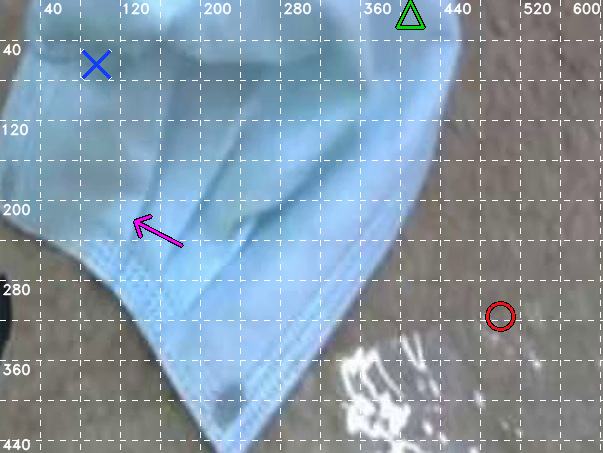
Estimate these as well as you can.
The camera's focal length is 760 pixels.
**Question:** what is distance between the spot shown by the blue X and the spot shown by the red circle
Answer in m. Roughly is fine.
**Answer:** 0.10

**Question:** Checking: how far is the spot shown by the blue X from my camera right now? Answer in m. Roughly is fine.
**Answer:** 0.17

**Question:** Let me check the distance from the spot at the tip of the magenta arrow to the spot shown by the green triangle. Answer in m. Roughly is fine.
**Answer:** 0.07

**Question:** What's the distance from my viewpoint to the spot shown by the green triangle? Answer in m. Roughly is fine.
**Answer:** 0.17

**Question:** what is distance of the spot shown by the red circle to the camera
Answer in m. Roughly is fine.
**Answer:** 0.18

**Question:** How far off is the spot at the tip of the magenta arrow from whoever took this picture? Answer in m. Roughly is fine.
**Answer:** 0.18

